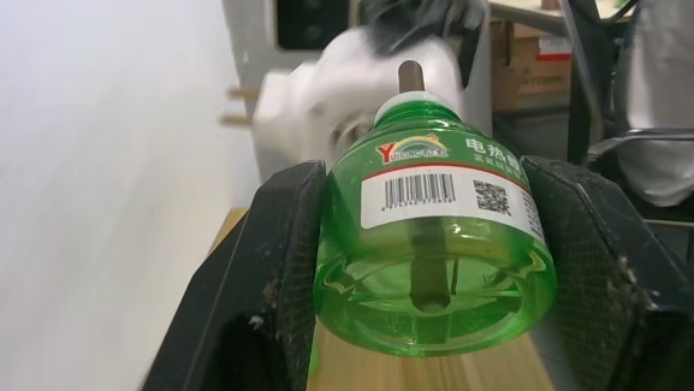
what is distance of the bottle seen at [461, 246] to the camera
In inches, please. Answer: 2.7 in.
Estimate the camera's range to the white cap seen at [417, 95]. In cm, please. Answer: 11.2 cm.
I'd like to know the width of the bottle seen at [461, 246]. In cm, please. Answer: 4.6 cm.
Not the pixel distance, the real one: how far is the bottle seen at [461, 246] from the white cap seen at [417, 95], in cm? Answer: 5.0 cm.
